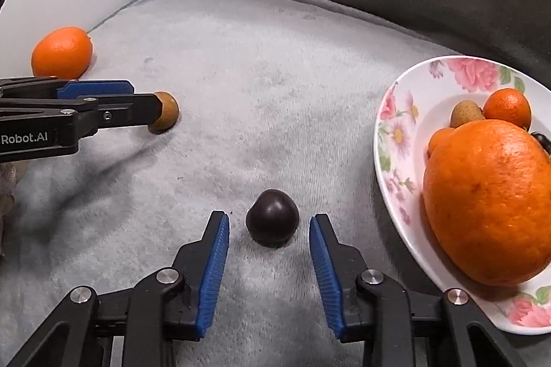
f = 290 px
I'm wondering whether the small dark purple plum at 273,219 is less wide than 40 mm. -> Yes
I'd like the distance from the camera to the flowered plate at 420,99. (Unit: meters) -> Around 0.155 m.
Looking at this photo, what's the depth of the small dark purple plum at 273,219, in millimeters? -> Estimated at 126 mm.
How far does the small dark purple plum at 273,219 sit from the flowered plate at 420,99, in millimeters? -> Approximately 111 mm.
